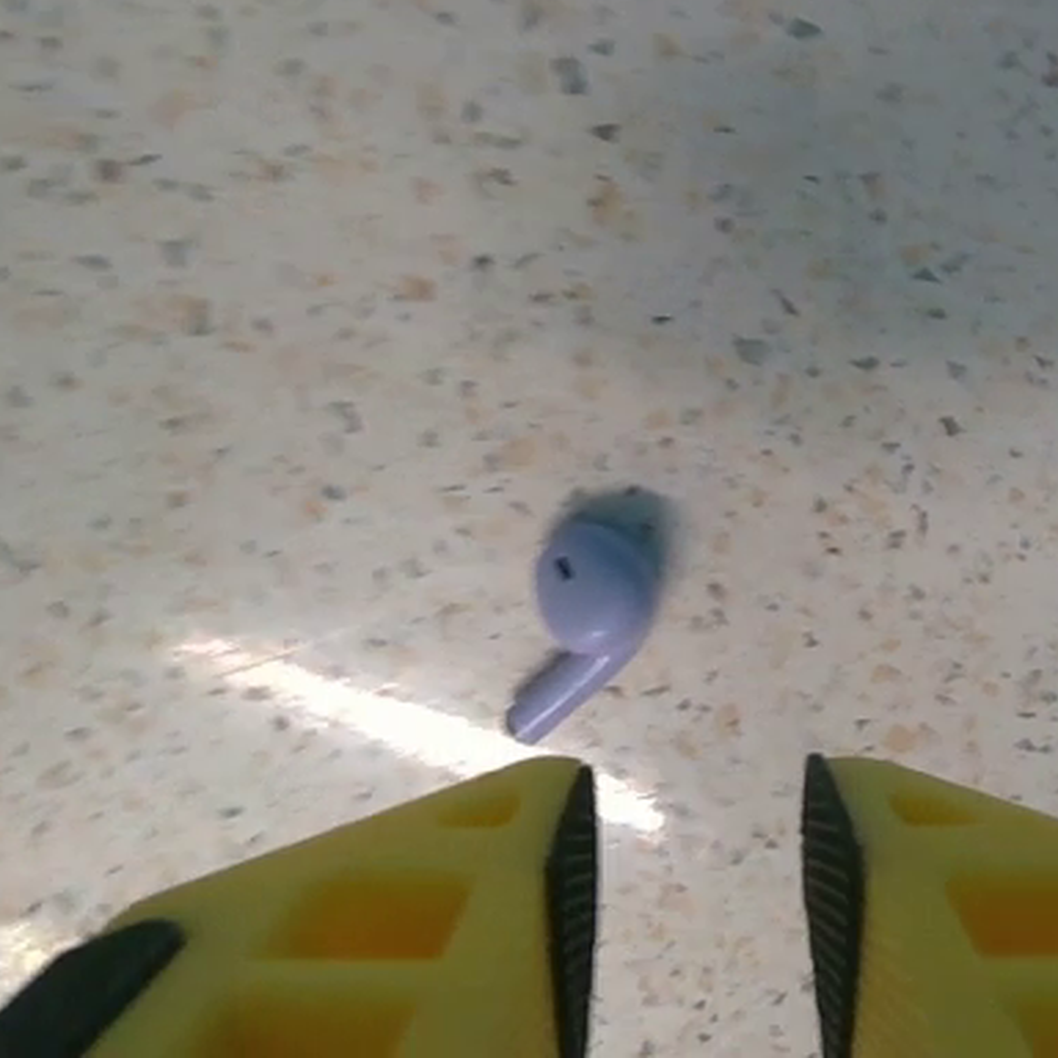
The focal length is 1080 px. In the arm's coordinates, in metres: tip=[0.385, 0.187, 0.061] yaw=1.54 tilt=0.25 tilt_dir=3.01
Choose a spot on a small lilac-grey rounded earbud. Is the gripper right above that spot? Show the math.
Small lilac-grey rounded earbud: pixel (599, 574)
Spot straight below the gripper: (687, 583)
Error right in the picture ≈ -0.011 m
Error up in the picture ≈ 0.005 m
Picture right, in the arm's axes = (cos(yaw), sin(yaw)) = (cos(1.54), sin(1.54)) = (0.031, 1.000)
Picture up, in the arm's axes = (-sin(yaw), cos(yaw)) = (-1.000, 0.031)
Move = error right * picture right + error up * picture up = -0.011 * (0.031, 1.000) + 0.005 * (-1.000, 0.031) = (-0.005, -0.011) m
Target = tip + move = (0.385, 0.187) + (-0.005, -0.011) = (0.380, 0.176) m
Length of the move = sqrt((-0.005)^2 + (-0.011)^2) = 0.012 m
Lined up (within 0.02 m)? 0.012 < 0.02, so yes
